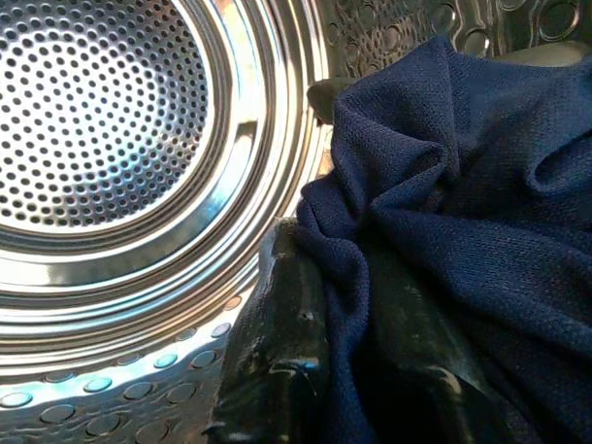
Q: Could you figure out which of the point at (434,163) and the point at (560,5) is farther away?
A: the point at (560,5)
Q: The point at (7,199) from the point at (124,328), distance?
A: 0.189 m
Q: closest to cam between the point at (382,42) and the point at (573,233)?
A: the point at (573,233)
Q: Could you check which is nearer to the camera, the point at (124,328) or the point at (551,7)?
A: the point at (551,7)
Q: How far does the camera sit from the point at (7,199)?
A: 0.429 m
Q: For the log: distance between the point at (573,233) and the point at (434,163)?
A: 0.026 m
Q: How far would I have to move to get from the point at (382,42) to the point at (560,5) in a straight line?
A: 0.183 m
